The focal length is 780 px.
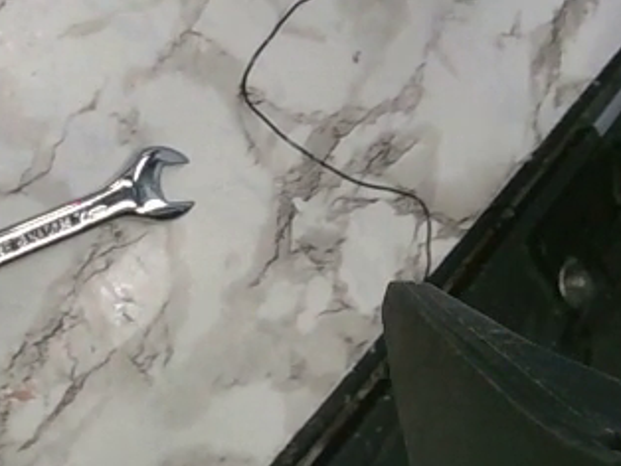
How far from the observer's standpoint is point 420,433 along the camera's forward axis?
0.434ft

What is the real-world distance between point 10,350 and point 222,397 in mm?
88

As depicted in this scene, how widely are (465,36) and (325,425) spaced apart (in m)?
0.224

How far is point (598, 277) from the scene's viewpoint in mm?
466

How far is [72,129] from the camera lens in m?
0.274

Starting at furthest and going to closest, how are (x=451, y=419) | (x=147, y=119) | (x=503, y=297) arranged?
(x=503, y=297) > (x=147, y=119) > (x=451, y=419)

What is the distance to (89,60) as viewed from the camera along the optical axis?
0.282 meters

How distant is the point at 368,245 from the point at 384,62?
9.3cm

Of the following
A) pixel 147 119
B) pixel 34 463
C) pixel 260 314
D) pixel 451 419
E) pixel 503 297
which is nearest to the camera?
pixel 451 419

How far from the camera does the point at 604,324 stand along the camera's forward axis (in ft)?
1.529

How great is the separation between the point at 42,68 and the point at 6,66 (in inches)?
0.52

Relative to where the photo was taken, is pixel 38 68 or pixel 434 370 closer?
pixel 434 370

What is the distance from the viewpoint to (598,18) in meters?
0.520

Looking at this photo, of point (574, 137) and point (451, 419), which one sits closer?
point (451, 419)

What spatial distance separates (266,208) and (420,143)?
10.5cm

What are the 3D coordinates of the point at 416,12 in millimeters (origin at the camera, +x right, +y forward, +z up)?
(53, 406, 114)

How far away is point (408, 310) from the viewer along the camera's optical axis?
14.0 centimetres

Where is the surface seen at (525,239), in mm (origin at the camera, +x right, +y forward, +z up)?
(114, 438, -3)

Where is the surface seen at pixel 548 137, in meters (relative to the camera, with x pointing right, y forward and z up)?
(0.136, 0.469, 0.056)

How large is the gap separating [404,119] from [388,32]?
0.145 feet

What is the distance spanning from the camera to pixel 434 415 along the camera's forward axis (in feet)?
0.412

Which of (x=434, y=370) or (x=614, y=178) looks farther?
(x=614, y=178)

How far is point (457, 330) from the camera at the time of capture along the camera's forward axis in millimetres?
120
